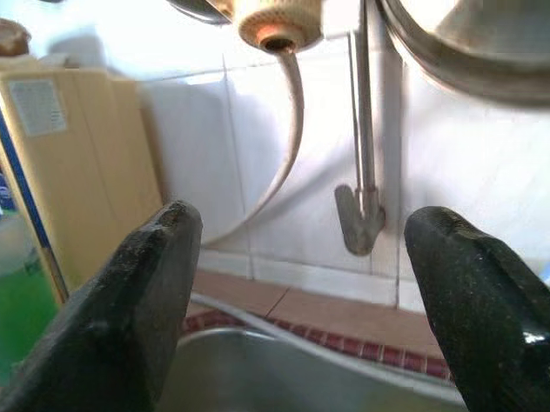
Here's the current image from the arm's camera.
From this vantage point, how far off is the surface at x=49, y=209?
Around 334 millimeters
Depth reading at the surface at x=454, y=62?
Around 251 millimeters
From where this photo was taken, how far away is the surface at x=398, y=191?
Around 354 millimeters
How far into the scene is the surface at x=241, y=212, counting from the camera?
Around 453 millimeters
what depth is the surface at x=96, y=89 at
Around 374 millimeters
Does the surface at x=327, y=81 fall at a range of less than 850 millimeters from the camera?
Yes
